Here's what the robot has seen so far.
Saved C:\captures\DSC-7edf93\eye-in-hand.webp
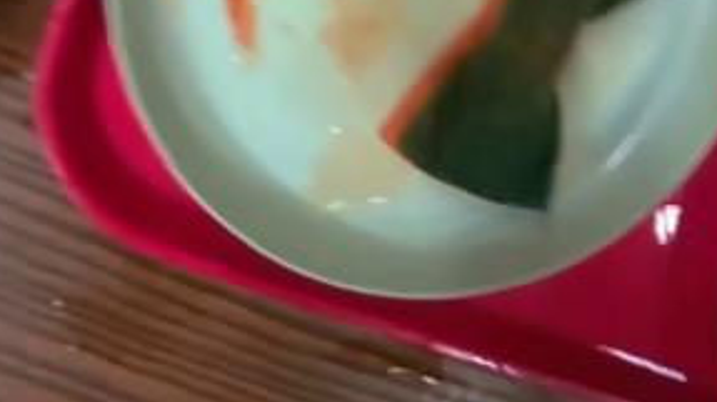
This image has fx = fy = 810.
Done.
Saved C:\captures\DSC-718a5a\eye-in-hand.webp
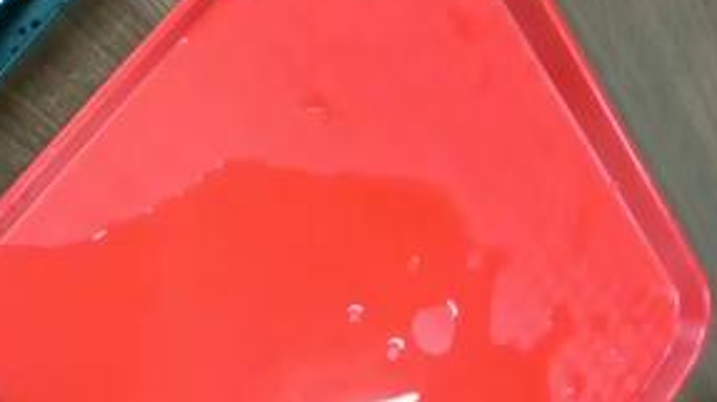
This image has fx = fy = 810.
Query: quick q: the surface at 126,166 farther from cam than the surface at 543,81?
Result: no
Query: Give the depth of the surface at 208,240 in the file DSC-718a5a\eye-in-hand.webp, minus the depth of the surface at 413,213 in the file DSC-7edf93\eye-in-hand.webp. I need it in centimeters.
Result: 6.7 centimetres
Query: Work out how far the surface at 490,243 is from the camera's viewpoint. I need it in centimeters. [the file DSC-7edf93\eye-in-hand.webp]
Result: approximately 26.1 centimetres
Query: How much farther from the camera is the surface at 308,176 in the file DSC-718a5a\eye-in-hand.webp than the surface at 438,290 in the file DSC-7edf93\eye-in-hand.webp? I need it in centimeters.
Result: 9.1 centimetres
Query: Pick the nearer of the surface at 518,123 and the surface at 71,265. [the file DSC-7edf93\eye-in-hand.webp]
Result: the surface at 518,123
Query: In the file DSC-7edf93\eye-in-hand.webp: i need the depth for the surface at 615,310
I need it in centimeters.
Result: approximately 29.1 centimetres
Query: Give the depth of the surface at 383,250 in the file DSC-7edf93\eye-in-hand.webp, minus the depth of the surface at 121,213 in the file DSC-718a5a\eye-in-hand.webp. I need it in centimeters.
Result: -4.6 centimetres
